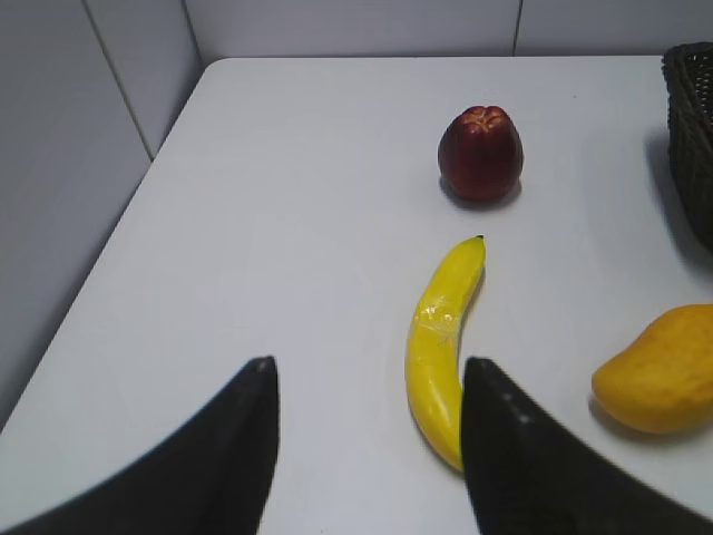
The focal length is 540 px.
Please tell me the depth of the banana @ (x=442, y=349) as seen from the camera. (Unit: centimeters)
37.7 centimeters.
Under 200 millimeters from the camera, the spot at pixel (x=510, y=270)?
No.
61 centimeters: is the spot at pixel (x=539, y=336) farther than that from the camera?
No.
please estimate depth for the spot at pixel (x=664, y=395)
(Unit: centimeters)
33.0 centimeters.
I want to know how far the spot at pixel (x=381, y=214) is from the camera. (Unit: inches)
19.7 inches.
